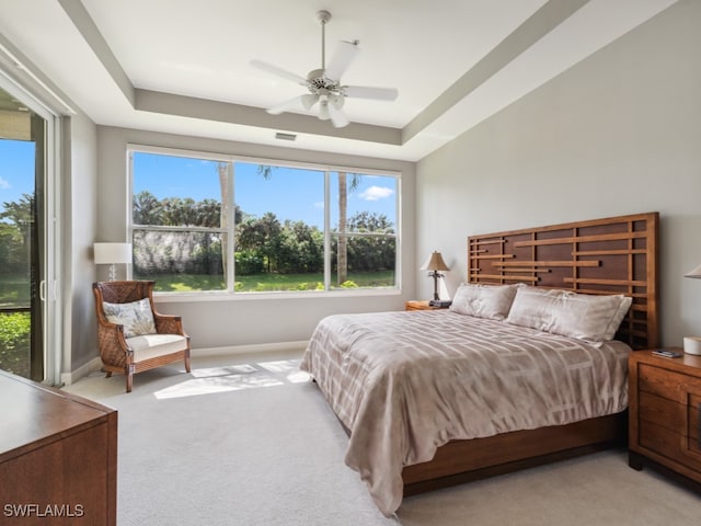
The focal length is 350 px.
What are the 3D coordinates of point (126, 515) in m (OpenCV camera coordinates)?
(-1.11, 1.26, 1.72)

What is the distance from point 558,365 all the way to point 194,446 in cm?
244

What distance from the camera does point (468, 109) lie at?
3859mm

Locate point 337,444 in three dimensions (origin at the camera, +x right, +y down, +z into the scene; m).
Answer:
(-0.09, 1.27, 2.42)

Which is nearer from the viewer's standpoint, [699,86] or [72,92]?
[699,86]

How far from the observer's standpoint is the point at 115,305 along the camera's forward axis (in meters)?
3.77

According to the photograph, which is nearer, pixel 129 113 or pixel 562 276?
pixel 562 276

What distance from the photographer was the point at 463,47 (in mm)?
3135

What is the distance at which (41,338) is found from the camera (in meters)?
3.27

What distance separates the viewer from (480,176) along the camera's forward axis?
4258mm

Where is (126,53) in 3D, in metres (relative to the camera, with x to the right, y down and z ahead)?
(-2.08, -1.95, 3.22)

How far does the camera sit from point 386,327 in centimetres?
284

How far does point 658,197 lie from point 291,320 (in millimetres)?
4234

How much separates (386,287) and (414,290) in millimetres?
485

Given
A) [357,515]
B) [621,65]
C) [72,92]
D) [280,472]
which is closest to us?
[357,515]

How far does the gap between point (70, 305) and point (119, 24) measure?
8.75ft

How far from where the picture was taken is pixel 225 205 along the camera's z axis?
15.9ft

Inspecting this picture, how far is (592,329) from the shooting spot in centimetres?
240

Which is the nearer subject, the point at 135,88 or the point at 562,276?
the point at 562,276

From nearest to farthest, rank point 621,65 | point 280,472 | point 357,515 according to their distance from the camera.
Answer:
point 357,515 → point 280,472 → point 621,65

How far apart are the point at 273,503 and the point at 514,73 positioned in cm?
376

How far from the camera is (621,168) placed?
2.73 metres

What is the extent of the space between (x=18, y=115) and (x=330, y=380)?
3.49m
